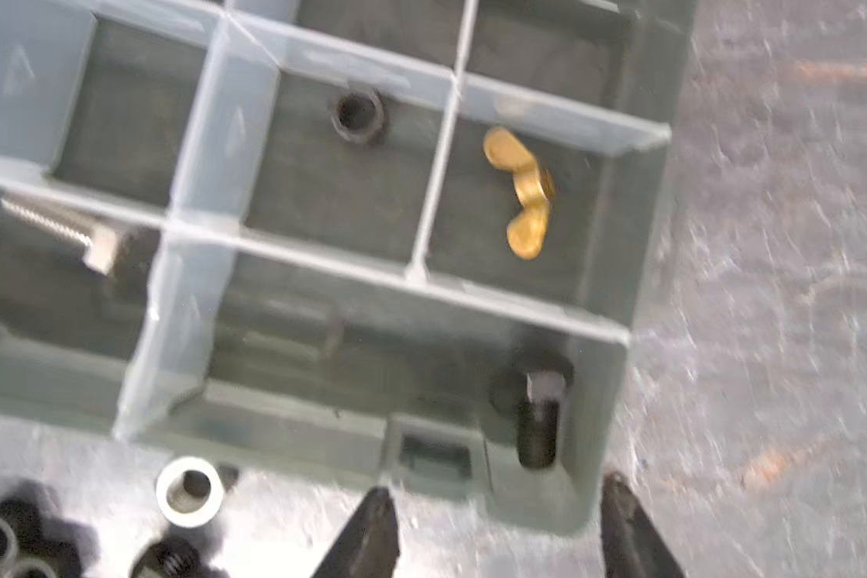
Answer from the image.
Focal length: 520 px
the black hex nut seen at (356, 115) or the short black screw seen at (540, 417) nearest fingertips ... the short black screw
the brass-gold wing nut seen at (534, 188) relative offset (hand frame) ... right: 14 mm, up: 10 mm, forward: 126 mm
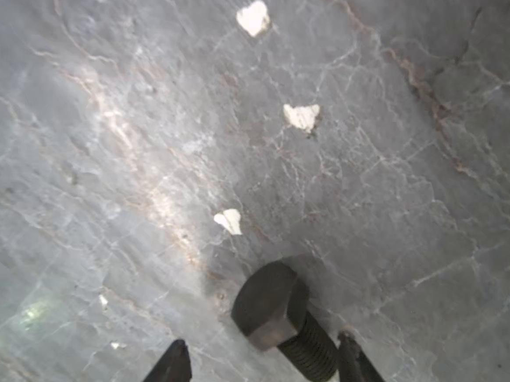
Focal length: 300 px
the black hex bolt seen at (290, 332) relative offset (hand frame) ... right: 6 mm, up: 13 mm, forward: 0 mm
